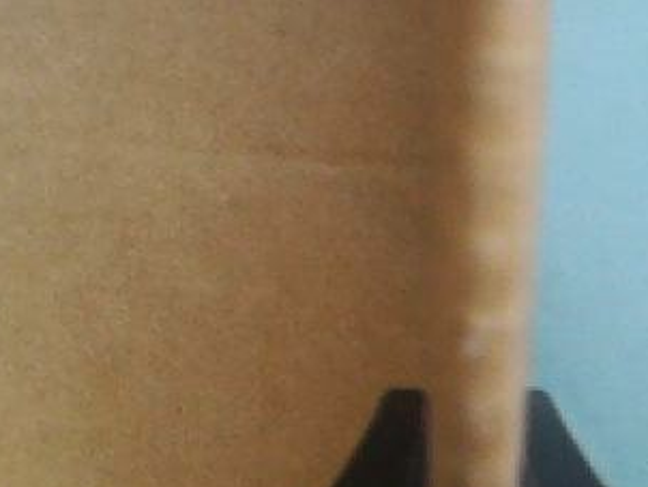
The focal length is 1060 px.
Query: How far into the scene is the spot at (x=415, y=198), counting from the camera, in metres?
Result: About 0.181 metres from the camera.
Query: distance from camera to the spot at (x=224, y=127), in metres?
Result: Estimated at 0.182 metres.
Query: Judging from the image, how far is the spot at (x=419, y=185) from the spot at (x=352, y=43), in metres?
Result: I get 0.026 metres.
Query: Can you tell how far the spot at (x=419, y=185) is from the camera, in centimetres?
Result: The spot at (x=419, y=185) sits about 18.1 centimetres away.
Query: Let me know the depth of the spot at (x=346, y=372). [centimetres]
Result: Estimated at 19.1 centimetres.
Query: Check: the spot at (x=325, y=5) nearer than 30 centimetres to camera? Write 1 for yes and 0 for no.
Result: 1
